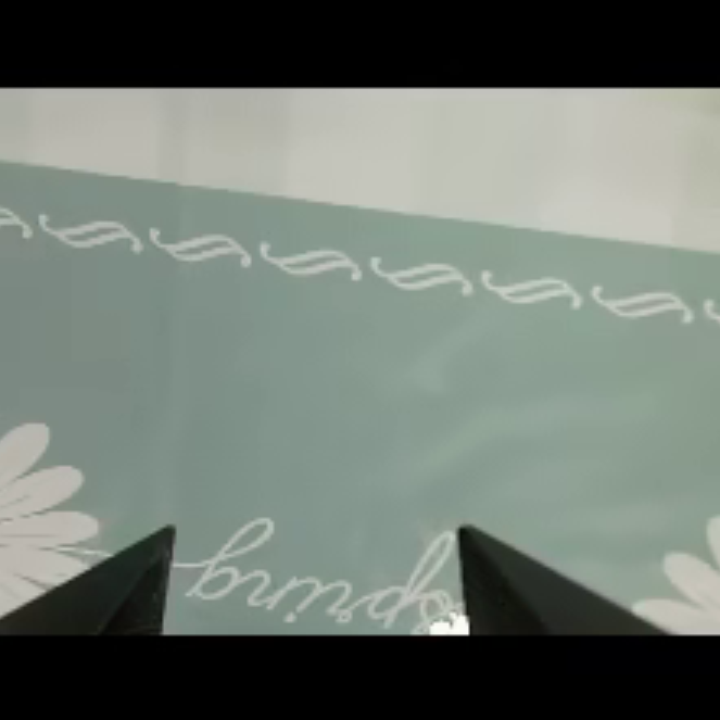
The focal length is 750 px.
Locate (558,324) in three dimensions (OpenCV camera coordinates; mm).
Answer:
(67, -12, 261)

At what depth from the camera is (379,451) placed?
0.881 feet

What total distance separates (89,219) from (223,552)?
0.424 feet

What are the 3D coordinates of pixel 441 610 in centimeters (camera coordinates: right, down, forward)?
(3.1, 9.6, 28.2)

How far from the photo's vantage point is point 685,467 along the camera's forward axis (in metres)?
0.27

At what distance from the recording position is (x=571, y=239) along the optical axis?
0.25 meters

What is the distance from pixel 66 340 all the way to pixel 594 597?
0.631ft

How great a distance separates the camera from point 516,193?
0.817 feet

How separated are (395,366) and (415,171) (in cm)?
6.5

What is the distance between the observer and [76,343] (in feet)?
0.84

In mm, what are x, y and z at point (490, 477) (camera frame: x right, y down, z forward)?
(47, 42, 271)

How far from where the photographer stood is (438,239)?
252 mm

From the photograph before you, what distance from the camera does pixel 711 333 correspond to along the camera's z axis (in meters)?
0.26

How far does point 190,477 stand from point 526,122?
16.6cm

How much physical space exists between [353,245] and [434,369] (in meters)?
0.05

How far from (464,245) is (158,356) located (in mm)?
112

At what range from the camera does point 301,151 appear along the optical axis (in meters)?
0.24

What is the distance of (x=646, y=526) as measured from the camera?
10.82 inches
